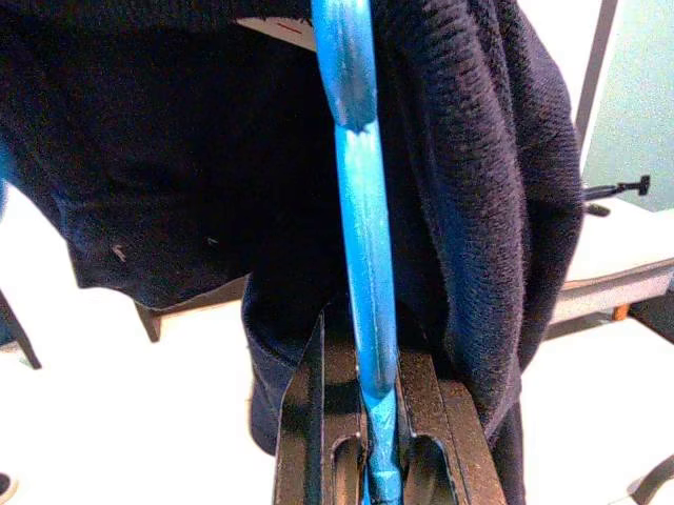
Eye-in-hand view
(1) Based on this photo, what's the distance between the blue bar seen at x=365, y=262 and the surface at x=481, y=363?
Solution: 3.5 cm
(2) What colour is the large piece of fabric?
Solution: Dark navy, almost black
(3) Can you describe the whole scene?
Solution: A dark knitted fabric, which looks like a garment, fills much of the view, with a shiny blue bar running down in front of it. Dark gripper parts show at the bottom. Behind them is a bright room with a pale floor, some furniture legs and a light-coloured table or bench on the right with a dark object on it.
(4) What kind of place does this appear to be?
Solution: An indoor room with furniture
